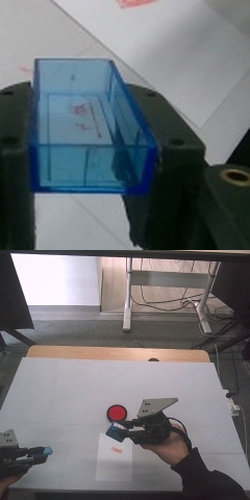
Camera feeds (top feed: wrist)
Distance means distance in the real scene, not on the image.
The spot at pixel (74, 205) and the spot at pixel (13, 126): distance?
4.3 inches
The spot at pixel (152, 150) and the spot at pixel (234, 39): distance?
9.9 inches
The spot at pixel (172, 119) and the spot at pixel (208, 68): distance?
7.7 inches
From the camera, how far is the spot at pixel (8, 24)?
9.3 inches
